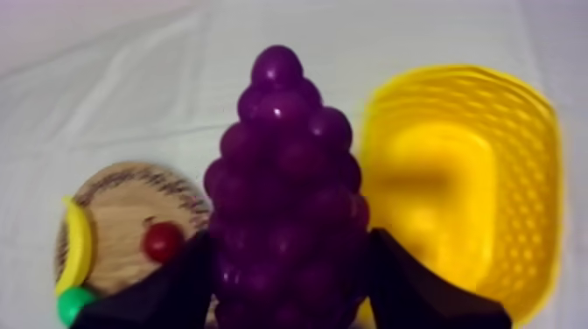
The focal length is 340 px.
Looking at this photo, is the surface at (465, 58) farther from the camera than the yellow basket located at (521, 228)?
yes

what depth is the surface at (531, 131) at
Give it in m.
0.272 meters

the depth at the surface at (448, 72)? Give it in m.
0.264 meters

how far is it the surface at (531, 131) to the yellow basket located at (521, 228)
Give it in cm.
9.4 centimeters

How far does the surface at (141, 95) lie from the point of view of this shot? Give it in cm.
43.5 centimeters

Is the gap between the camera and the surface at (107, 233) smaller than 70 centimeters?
yes

